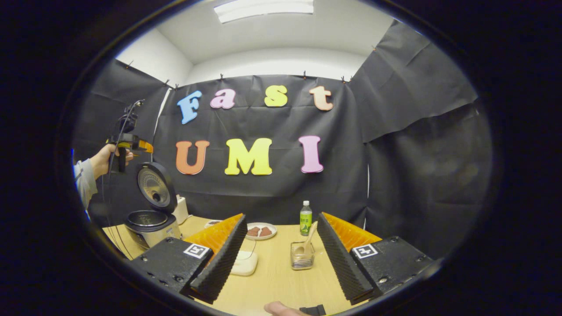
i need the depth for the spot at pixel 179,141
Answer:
41.6 in.
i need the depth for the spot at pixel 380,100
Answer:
31.3 in.
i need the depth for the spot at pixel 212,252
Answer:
2.7 in.
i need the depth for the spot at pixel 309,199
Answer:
41.1 in.
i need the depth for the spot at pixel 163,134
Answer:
40.1 in.
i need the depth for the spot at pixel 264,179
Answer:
41.8 in.
